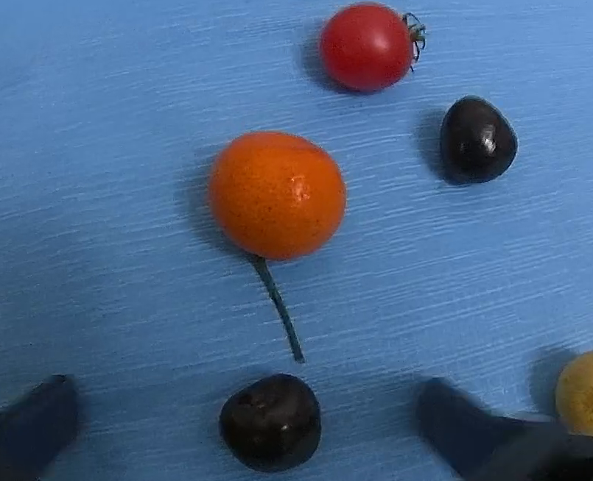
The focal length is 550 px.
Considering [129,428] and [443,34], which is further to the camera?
[443,34]

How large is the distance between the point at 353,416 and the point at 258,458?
0.03 m

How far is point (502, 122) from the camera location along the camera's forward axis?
0.539 feet

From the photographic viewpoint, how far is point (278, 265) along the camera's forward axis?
0.16 meters

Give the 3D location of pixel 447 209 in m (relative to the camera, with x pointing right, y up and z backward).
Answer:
(0.049, 0.010, -0.173)

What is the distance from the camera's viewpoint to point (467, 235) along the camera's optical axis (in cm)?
17.1

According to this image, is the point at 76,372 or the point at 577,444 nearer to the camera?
the point at 577,444

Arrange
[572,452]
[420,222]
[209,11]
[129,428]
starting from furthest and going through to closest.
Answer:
[209,11] → [420,222] → [129,428] → [572,452]

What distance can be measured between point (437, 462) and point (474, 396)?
0.02m

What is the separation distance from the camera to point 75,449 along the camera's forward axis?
0.462 ft

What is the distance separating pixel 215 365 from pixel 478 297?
83 millimetres

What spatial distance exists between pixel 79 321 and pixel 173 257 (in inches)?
1.37

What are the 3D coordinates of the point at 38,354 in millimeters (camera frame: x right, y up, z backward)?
(-77, -34, -148)

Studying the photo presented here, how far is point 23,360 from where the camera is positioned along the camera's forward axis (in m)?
0.15

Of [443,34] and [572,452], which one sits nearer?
[572,452]

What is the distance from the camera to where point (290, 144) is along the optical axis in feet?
0.48

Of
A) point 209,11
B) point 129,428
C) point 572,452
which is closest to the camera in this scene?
point 572,452

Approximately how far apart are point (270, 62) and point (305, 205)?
70mm

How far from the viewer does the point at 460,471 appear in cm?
11.2

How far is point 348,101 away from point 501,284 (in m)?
0.08

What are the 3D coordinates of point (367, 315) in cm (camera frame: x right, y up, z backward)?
(2.1, -2.2, -16.0)

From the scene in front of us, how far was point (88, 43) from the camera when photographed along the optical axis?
7.23 inches

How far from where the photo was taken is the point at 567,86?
19.6 cm
